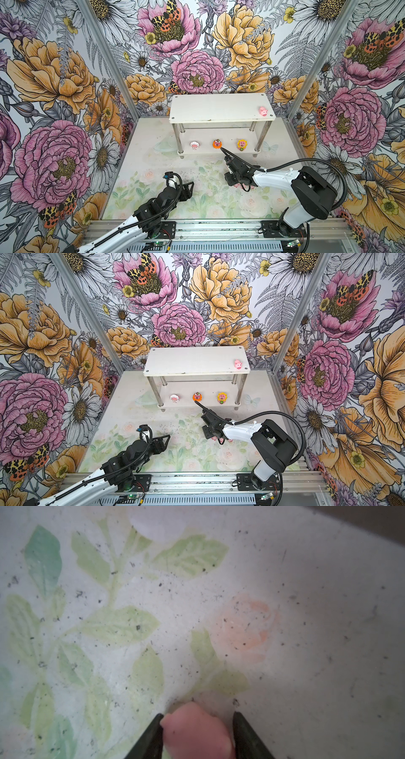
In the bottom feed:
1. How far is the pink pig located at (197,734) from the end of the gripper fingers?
0.6 inches
